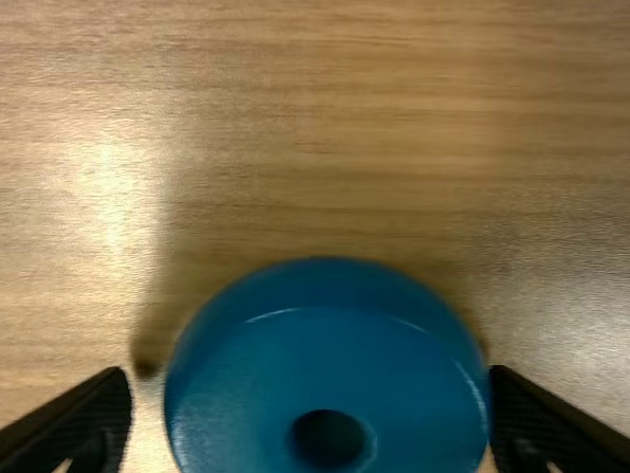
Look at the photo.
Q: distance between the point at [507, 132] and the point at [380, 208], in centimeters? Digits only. 2.7
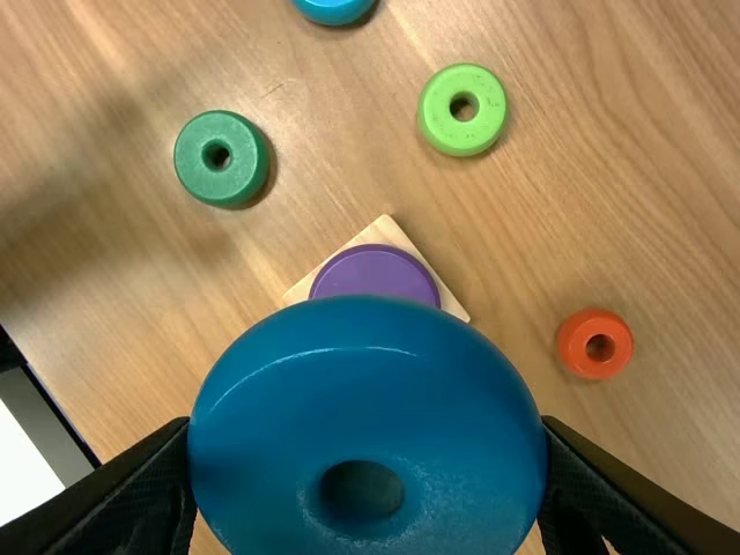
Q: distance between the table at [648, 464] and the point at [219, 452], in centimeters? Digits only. 31.4
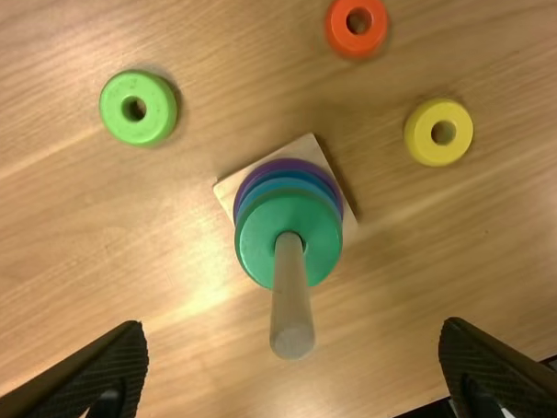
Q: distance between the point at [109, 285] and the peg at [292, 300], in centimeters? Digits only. 23.6
